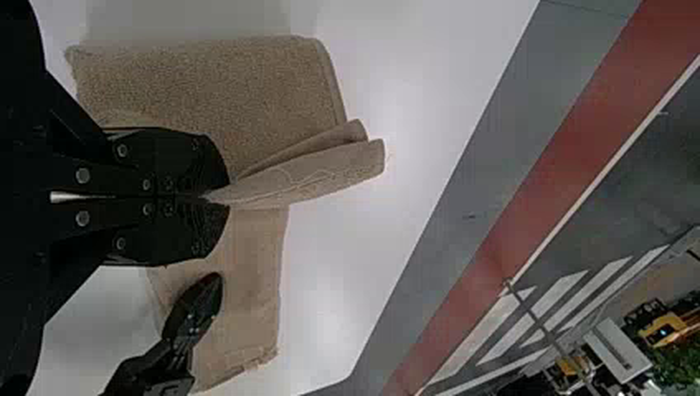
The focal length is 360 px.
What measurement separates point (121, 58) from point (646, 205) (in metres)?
4.588

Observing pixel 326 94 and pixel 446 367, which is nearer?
pixel 326 94

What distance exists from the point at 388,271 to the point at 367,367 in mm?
3340

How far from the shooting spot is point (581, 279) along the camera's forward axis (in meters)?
4.433

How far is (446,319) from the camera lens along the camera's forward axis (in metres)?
3.531

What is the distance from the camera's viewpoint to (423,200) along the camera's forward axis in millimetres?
551

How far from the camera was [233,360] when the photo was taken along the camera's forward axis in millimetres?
639

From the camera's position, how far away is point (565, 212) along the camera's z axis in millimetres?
2902

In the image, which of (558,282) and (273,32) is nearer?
(273,32)

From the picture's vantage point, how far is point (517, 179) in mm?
2241

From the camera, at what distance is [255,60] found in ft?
1.022

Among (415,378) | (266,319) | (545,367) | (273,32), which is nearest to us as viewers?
(273,32)

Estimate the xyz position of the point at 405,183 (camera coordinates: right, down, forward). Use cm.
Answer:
(7.8, -1.8, 50.6)

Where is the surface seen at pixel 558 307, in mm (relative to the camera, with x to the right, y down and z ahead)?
(2904, 1549, 4937)

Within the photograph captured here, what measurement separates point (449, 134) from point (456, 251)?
227.9 cm

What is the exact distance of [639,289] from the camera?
20.243 feet

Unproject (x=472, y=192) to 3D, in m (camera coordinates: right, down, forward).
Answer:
(0.736, -0.026, 2.142)

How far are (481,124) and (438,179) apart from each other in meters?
1.362

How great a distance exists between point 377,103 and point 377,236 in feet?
0.791

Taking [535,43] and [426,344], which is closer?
[535,43]

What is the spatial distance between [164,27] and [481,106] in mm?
363

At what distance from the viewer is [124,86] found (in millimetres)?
287

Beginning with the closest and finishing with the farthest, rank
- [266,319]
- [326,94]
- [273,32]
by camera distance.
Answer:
[273,32] → [326,94] → [266,319]
